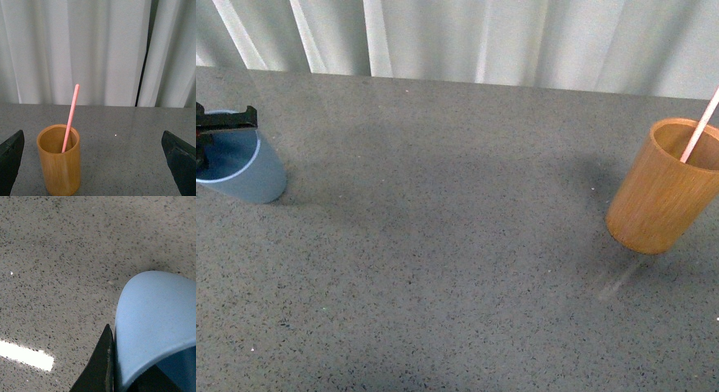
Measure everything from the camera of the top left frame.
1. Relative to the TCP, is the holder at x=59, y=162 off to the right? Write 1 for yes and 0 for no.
0
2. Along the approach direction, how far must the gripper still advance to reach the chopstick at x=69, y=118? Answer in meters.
0.189 m
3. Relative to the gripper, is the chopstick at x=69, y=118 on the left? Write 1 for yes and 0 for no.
1
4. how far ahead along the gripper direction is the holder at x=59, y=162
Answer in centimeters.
11.7 cm
